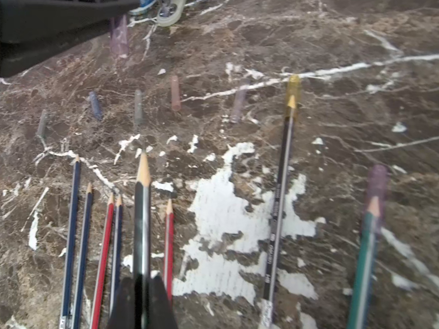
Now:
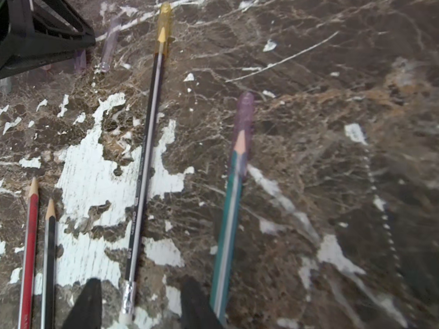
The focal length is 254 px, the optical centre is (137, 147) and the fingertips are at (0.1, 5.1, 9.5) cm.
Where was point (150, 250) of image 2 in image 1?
[284, 280]
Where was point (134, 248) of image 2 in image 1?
[272, 275]
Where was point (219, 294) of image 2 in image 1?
out of view
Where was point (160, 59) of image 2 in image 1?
[291, 122]
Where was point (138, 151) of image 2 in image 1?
[269, 195]
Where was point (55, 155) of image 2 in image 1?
[186, 184]
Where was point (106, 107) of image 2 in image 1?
[235, 152]
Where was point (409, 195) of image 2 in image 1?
out of view
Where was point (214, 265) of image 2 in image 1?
[350, 305]
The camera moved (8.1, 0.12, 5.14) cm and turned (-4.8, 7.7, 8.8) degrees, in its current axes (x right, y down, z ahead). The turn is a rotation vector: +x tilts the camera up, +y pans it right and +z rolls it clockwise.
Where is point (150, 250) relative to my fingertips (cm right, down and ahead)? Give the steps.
Same point in image 1: (284, 280)
Lens distortion: small
Corrected for the turn = (284, 280) rotated by (4.8, -7.7, -8.8) degrees = (252, 227)
Parallax in x = 252 - 150 = 102 px
Pixels from centre = 252 - 137 = 115 px
Depth = (focal length × move right - pixels from centre × move ahead) / parallax = (254 × 8.1 - 115 × 5.14) / 102 = (2057.4 - 591.1) / 102 = 1466.3 / 102 = 14.4 cm
Right of the camera ≈ 0.7 cm
Down from the camera ≈ 5.5 cm
Offset = (right, down, depth) - fingertips = (0.7, 5.5, 14.4) - (0.1, 5.1, 9.5) = (0.6, 0.4, 4.9) cm
Would closing now pinch that exact spot? no
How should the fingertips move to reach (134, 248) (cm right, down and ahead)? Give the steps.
Same point in image 1: (272, 275)
Lens distortion: small
Corrected for the turn = (272, 275) rotated by (4.8, -7.7, -8.8) degrees = (242, 225)
Parallax in x = 242 - 134 = 108 px
Pixels from centre = 242 - 137 = 105 px
Depth = (focal length × move right - pixels from centre × move ahead) / parallax = (254 × 8.1 - 105 × 5.14) / 108 = (2057.4 - 539.7) / 108 = 1517.7 / 108 = 14.1 cm
Right of the camera ≈ -0.2 cm
Down from the camera ≈ 5.2 cm
Offset = (right, down, depth) - fingertips = (-0.2, 5.2, 14.1) - (0.1, 5.1, 9.5) = (-0.3, 0.1, 4.6) cm
Would closing now pinch that exact spot? no
